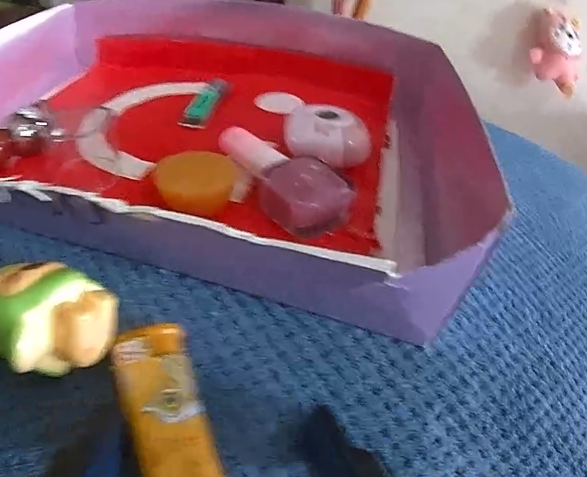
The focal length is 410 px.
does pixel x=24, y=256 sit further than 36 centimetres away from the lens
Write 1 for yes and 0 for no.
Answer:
0
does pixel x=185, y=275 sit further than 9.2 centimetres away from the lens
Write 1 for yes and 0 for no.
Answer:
1
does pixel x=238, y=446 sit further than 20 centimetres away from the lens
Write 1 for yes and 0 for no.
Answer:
0
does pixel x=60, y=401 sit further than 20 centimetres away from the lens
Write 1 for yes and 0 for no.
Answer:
0
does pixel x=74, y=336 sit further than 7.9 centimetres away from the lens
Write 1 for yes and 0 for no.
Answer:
1
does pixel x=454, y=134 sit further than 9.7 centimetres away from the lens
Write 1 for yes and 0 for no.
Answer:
1
